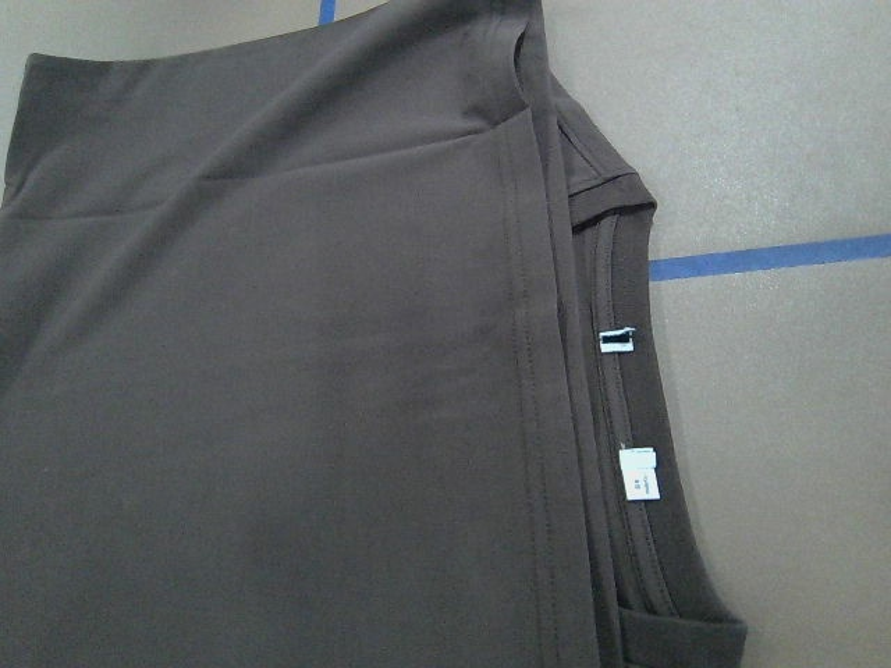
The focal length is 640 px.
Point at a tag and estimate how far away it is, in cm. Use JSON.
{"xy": [635, 459], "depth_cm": 24.4}
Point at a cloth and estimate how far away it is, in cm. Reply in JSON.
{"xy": [320, 416], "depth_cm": 28.8}
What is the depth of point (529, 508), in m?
0.25
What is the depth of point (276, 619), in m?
0.26
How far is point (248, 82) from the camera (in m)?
0.39
